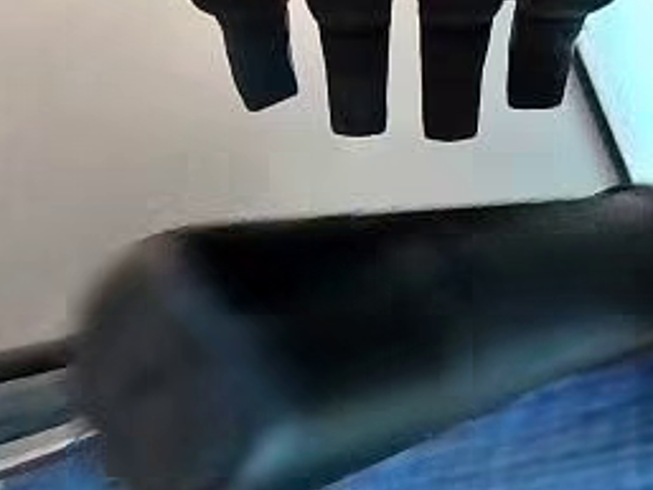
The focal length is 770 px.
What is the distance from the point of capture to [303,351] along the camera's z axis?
6.4cm

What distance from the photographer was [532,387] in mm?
83

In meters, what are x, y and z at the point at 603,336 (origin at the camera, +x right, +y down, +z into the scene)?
(0.033, 0.011, 0.089)

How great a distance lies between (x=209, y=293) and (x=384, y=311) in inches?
0.60

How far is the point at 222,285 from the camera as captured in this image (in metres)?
0.07

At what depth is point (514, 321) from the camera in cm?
7.7

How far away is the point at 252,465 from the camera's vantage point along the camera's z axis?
0.06 meters

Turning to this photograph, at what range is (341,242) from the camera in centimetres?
7.2

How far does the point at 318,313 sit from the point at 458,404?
0.72 inches

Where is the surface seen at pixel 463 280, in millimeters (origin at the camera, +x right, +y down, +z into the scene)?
(13, 3, 75)

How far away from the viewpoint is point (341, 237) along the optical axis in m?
0.07

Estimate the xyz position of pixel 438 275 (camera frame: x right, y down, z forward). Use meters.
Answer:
(0.011, 0.003, 0.074)

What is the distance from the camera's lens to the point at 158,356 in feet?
0.21

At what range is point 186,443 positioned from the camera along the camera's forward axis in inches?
2.50
